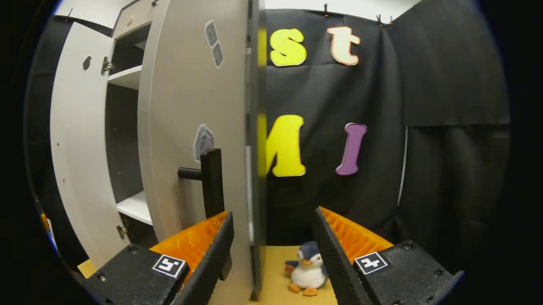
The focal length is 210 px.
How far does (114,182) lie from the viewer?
0.528 m

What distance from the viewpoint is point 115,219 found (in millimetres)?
505

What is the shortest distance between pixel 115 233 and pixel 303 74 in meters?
1.073

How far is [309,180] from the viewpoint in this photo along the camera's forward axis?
0.910m

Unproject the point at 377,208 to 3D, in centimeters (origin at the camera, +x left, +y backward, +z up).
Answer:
(-61.2, -101.5, -38.6)

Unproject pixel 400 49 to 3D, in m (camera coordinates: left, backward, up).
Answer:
(-0.808, -0.892, 0.696)

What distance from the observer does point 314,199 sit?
932 mm

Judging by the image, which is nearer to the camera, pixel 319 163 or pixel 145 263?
pixel 145 263

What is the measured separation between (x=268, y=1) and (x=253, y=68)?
861mm

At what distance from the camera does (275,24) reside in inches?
31.34

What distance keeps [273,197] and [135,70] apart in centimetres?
77.2

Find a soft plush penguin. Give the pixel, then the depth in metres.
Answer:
(307, 276), 0.527 metres

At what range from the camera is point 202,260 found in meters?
0.084

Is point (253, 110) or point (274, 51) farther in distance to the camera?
point (274, 51)

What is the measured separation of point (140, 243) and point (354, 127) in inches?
44.30

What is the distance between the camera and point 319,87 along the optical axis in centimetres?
85.2

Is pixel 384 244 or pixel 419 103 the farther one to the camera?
pixel 419 103

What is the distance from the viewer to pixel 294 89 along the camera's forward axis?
839 millimetres
